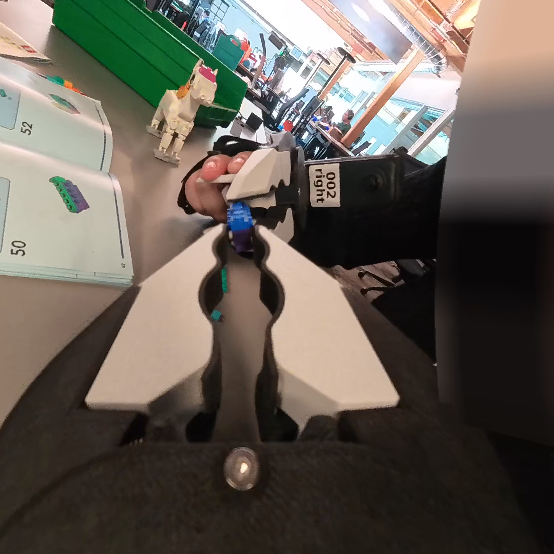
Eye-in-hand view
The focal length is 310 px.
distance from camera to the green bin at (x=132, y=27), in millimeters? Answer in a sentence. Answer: Its depth is about 409 mm.
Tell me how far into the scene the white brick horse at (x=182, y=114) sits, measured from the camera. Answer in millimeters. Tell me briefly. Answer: About 332 mm.
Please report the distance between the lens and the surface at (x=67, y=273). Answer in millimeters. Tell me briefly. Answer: About 160 mm from the camera.
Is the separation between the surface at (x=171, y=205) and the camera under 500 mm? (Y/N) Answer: Y
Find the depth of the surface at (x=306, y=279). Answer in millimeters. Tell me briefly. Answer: Estimated at 101 mm.
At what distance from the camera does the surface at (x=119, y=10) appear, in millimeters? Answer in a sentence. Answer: The depth is 401 mm.
